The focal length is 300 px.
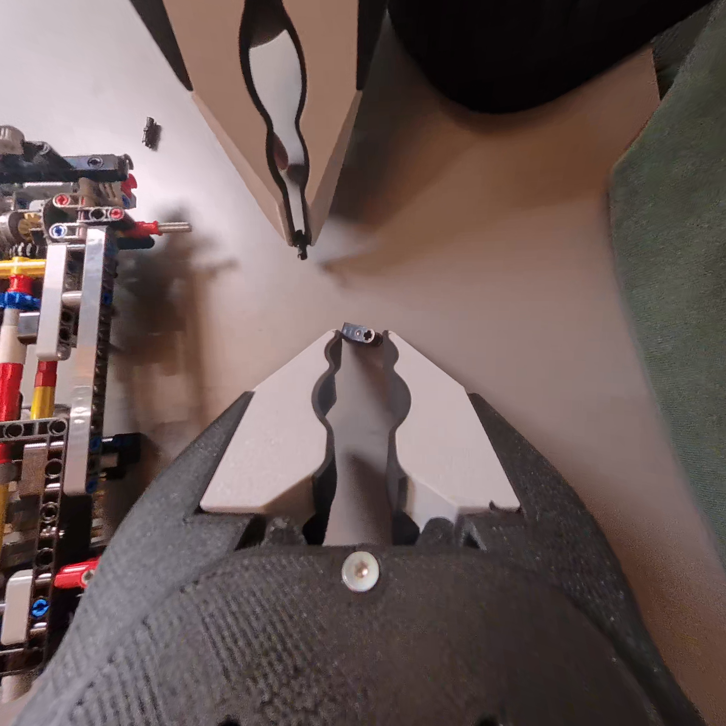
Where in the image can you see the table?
[452,243]

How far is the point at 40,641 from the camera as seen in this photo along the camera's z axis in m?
0.109

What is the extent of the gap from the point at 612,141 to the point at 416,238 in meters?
0.109

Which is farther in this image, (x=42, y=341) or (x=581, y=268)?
(x=581, y=268)

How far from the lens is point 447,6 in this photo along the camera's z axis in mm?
153

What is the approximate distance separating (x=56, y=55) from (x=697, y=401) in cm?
40.9

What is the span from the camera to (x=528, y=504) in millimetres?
64

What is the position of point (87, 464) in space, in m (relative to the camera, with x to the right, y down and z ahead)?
(-0.110, 0.041, 0.121)

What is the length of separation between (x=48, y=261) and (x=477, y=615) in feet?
0.652

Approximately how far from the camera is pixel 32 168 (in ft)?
0.457

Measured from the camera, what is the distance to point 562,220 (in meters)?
0.153

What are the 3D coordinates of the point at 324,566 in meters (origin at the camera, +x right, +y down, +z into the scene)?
(-0.006, 0.034, 0.051)

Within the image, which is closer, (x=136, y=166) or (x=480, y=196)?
(x=480, y=196)

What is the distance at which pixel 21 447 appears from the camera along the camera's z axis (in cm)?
12.7

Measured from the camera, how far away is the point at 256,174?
12.4 cm

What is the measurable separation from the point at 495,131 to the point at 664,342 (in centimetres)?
13.2

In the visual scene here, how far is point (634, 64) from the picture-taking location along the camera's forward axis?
156 millimetres

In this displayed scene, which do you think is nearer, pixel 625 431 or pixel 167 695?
pixel 167 695
